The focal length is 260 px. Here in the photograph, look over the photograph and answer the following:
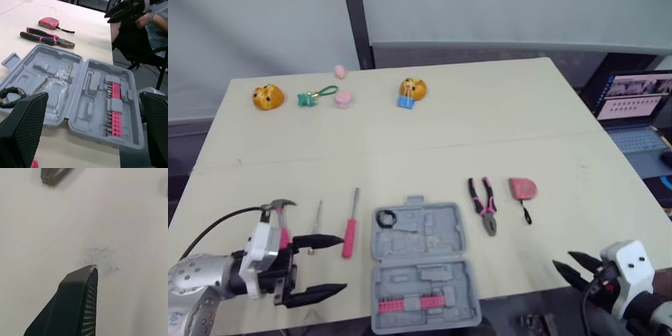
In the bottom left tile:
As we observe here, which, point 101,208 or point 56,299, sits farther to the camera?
point 101,208

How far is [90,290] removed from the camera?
8.1 cm

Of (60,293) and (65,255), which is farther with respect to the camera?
(65,255)

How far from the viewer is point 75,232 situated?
203 mm

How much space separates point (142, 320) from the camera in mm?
174

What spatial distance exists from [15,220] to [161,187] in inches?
4.73

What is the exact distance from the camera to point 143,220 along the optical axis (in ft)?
0.663

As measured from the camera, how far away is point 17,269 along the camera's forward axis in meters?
0.194

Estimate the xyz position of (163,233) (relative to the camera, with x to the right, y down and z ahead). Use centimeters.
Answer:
(6.1, -1.4, 19.7)

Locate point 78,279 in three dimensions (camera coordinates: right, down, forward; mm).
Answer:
(-2, 8, 82)

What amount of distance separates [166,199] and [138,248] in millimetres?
51

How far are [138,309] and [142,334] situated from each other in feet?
0.056

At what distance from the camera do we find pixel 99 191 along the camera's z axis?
215mm

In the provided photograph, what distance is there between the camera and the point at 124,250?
194mm

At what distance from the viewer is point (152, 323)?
172 mm

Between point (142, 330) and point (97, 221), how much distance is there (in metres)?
0.087

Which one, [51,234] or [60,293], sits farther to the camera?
[51,234]

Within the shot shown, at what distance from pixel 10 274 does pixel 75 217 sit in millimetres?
64

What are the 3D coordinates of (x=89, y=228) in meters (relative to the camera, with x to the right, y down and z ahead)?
(0.005, -0.018, 0.203)

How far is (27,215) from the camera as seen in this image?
209 millimetres
